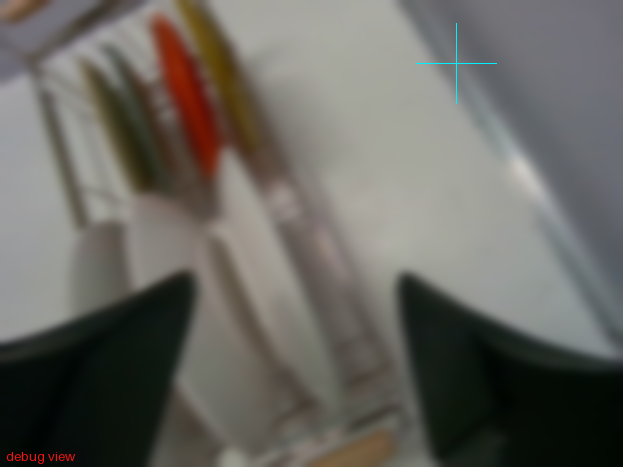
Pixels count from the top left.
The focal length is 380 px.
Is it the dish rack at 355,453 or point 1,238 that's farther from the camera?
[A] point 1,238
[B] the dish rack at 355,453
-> A
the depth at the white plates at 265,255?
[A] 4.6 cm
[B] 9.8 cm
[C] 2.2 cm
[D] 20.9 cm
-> D
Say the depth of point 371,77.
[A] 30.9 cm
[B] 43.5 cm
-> B
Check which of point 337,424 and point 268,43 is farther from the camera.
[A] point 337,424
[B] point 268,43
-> B
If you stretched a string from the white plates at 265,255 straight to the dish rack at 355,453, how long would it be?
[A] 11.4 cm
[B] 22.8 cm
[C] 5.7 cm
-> A
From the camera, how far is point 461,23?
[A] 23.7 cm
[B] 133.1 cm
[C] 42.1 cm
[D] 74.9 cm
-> C
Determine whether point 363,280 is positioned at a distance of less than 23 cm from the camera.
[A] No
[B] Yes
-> A
